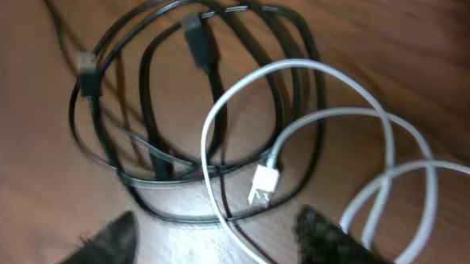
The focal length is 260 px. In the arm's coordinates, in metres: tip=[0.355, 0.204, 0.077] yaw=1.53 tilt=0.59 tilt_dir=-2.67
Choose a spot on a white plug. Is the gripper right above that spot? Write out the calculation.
White plug: at (266, 176)
Spot straight below the gripper: (250, 203)
Offset right in the picture ≈ 0.011 m
Offset up in the picture ≈ 0.018 m
Picture right, in the arm's axes = (cos(yaw), sin(yaw)) = (cos(1.53), sin(1.53)) = (0.041, 0.999)
Picture up, in the arm's axes = (-sin(yaw), cos(yaw)) = (-0.999, 0.041)
Move = offset right · picture right + offset up · picture up = 0.011 · (0.041, 0.999) + 0.018 · (-0.999, 0.041) = (-0.018, 0.012) m
New position = tip + move = (0.355, 0.204) + (-0.018, 0.012) = (0.337, 0.216) m
Length of the move = √((-0.018)² + 0.012²) = 0.022 m
Lined up (within 0.02 m)? 0.022 ≥ 0.02, so no
